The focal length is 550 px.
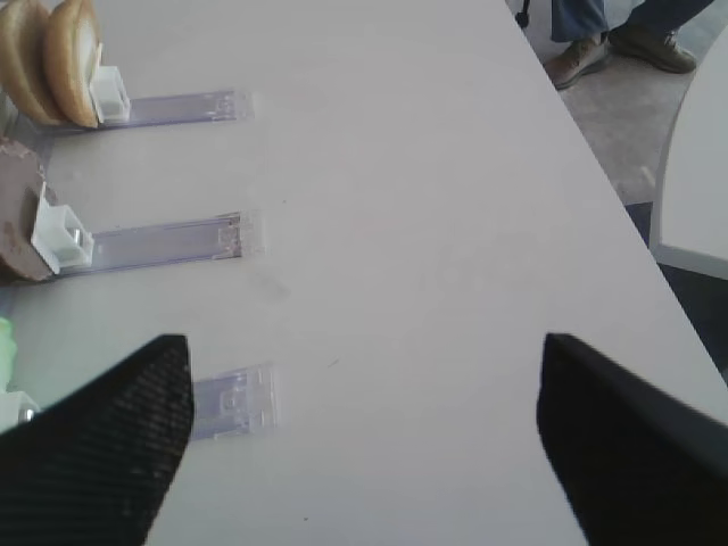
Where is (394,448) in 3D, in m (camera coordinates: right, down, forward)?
(0.014, 0.098, 0.282)

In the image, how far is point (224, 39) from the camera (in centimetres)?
48.0

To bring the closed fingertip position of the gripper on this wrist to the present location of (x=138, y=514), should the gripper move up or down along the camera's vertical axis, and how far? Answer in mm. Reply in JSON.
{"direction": "down", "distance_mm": 20}

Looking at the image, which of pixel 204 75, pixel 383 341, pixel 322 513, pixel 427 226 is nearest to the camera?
pixel 322 513

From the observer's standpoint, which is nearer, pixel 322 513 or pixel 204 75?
pixel 322 513

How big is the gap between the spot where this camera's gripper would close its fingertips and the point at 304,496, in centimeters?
17.1

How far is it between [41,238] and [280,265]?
0.418ft

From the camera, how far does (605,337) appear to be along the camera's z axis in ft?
1.08

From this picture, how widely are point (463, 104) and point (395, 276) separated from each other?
0.593 ft

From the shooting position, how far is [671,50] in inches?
69.33

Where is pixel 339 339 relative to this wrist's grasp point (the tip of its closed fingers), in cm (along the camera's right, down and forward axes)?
(-1.5, 2.2, 19.2)

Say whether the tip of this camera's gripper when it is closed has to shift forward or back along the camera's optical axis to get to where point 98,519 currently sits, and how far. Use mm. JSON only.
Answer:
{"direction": "back", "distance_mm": 41}

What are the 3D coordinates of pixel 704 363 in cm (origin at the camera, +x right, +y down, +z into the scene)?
(19.4, 6.2, 32.3)

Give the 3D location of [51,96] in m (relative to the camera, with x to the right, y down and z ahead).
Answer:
(-0.202, -0.102, 0.359)

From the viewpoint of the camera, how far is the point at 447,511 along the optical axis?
10.53 inches

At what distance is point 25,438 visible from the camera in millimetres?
77

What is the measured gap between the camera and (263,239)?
1.152 ft

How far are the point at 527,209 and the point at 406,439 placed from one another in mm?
183

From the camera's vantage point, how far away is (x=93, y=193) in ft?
1.20

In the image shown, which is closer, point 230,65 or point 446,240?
point 446,240

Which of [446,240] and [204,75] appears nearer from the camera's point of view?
[446,240]

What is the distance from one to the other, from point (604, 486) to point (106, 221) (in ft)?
1.10

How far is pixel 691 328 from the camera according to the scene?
0.33 m

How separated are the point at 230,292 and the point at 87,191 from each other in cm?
12.7

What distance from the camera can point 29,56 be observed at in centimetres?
34.1

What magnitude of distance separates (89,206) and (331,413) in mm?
208

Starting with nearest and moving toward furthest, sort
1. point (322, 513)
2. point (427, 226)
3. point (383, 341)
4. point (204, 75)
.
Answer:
point (322, 513) < point (383, 341) < point (427, 226) < point (204, 75)
